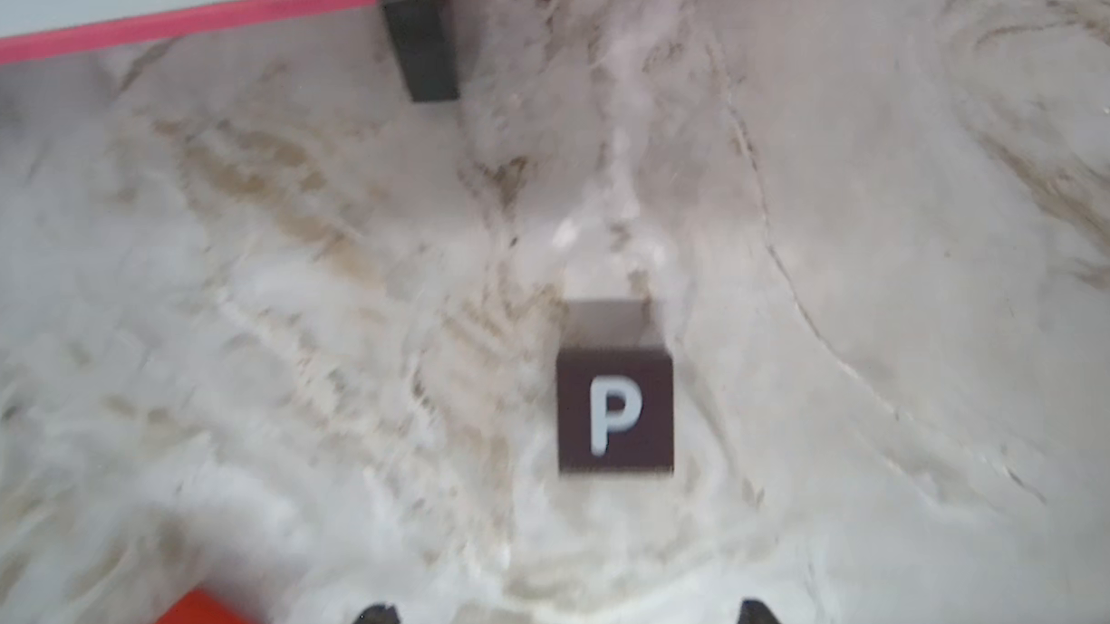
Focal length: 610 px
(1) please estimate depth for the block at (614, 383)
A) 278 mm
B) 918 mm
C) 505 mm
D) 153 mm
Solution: D
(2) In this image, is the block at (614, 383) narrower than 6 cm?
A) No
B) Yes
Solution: B
